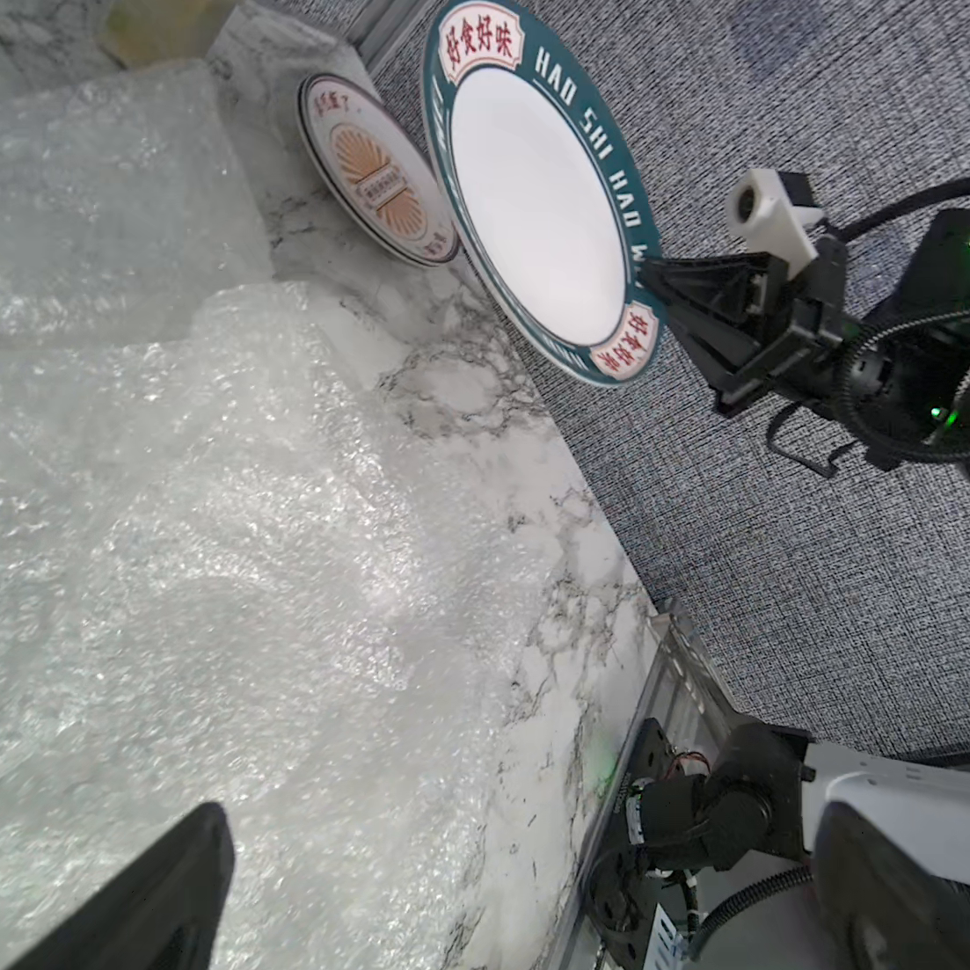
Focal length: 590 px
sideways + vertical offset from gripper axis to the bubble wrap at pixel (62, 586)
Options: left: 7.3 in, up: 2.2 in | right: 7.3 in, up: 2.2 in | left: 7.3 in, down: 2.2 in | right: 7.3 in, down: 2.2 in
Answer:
left: 7.3 in, down: 2.2 in
